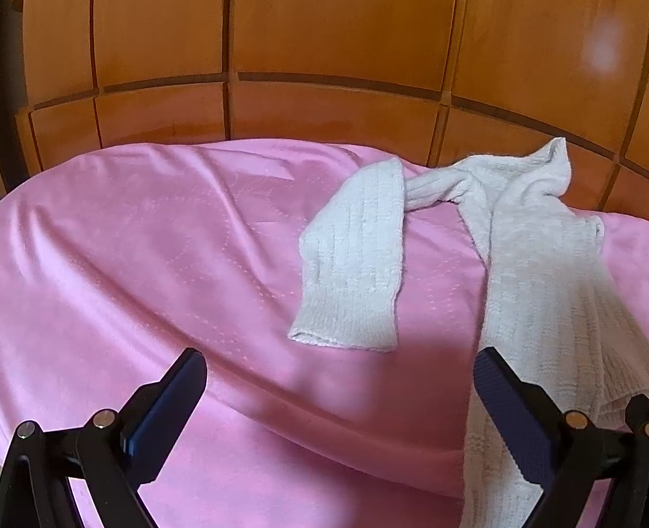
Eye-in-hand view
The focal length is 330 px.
The scene depth at the wooden panelled wardrobe near (338,13) is 401 mm.
The scene depth at the spot at pixel (560,364) is 195 mm.
The scene depth at the spot at pixel (421,0) is 362 mm.
The scene depth at the pink blanket near (137,267) is 281 mm.
The scene depth at the spot at pixel (170,300) is 255 mm.
The scene depth at the white knitted garment near (522,245) is 295 mm.
Straight-line distance, the wooden panelled wardrobe near (338,13) to the pink blanket near (137,267): 460 mm.
